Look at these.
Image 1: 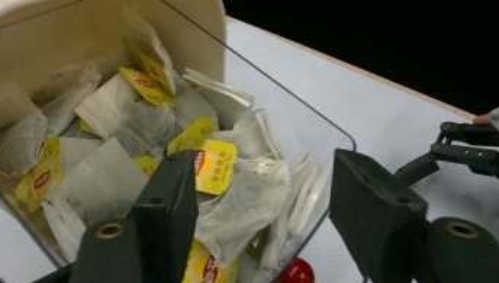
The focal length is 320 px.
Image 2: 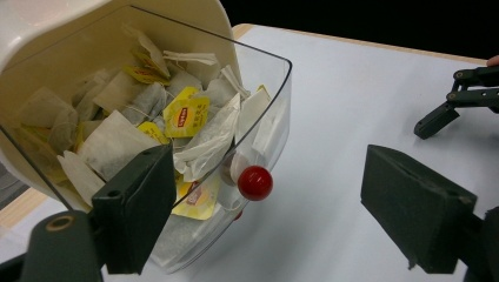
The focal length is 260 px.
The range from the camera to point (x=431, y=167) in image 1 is 301 mm.
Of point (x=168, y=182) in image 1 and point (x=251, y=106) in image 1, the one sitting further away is point (x=251, y=106) in image 1.
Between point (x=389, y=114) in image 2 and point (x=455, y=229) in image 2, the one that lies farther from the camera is point (x=389, y=114) in image 2.
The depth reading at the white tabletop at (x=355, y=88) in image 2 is 354 mm.
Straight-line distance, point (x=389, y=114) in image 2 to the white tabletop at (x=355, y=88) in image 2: 62 mm.
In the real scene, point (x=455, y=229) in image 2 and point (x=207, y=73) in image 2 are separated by 161 mm, point to point.
